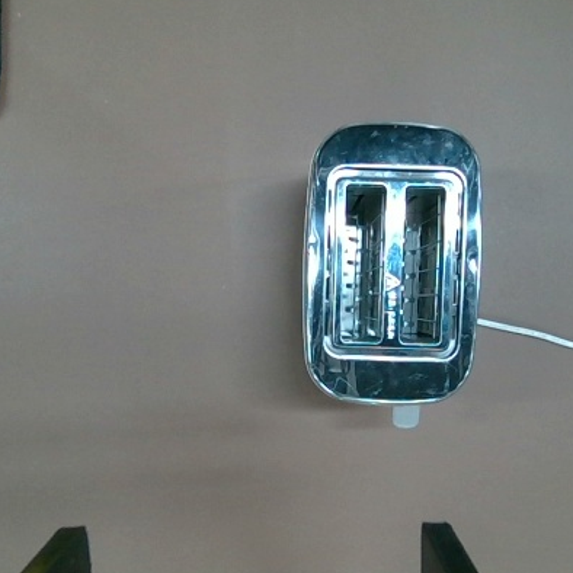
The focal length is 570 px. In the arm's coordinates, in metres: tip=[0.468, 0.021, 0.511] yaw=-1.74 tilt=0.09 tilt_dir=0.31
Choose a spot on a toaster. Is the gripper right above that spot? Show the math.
Toaster: at (394, 262)
Where the gripper would land: (297, 361)
Error right in the picture ≈ 0.092 m
Error up in the picture ≈ 0.105 m
Picture right, in the arm's axes = (cos(yaw), sin(yaw)) = (cos(-1.74), sin(-1.74)) = (-0.168, -0.986)
Picture up, in the arm's axes = (-sin(yaw), cos(yaw)) = (0.986, -0.168)
Move = error right × picture right + error up × picture up = 0.092 × (-0.168, -0.986) + 0.105 × (0.986, -0.168) = (0.088, -0.108) m
Goal = tip + move = (0.468, 0.021) + (0.088, -0.108) = (0.556, -0.087) m
Length of the move = √(0.088² + (-0.108)²) = 0.139 m
Lined up (within 0.02 m)? 0.139 ≥ 0.02, so no
